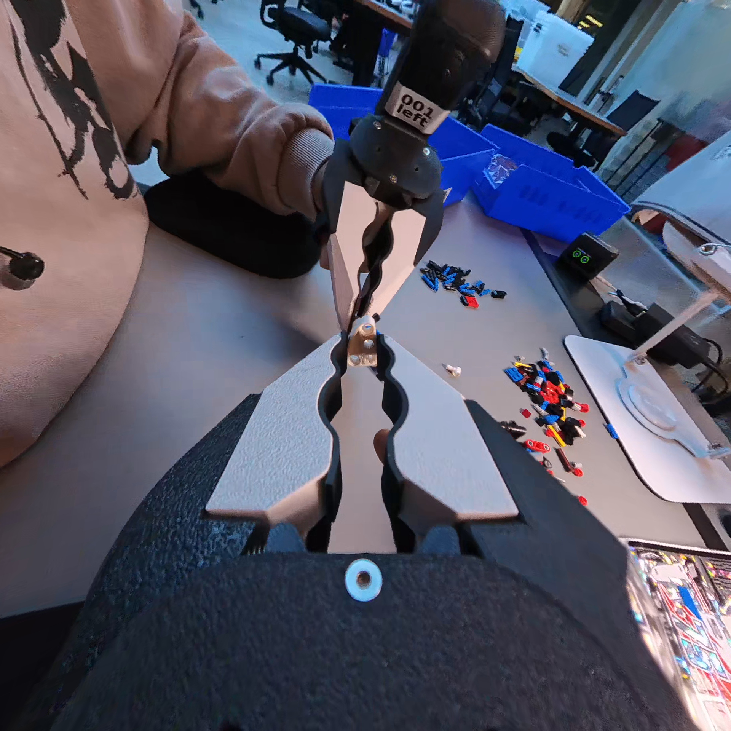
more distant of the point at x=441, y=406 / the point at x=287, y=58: the point at x=287, y=58
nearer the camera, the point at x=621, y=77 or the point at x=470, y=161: the point at x=470, y=161
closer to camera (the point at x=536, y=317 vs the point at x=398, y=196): the point at x=398, y=196
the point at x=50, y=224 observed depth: 186 millimeters
